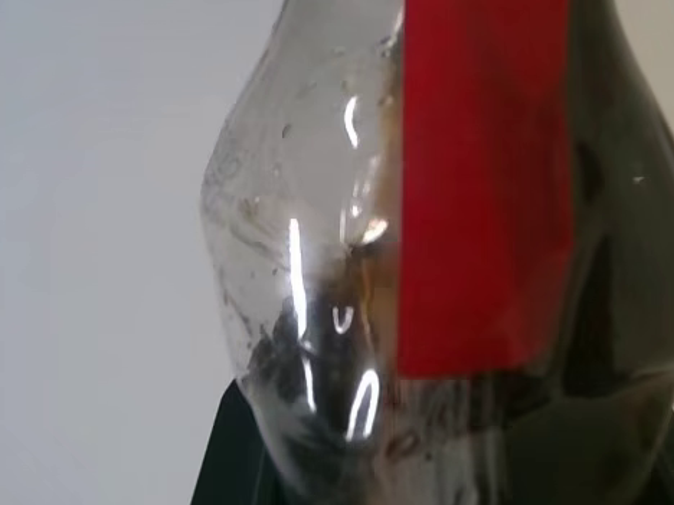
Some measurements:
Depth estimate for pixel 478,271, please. 10.9cm
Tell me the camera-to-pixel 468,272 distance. 10.8cm
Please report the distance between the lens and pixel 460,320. 9.8cm
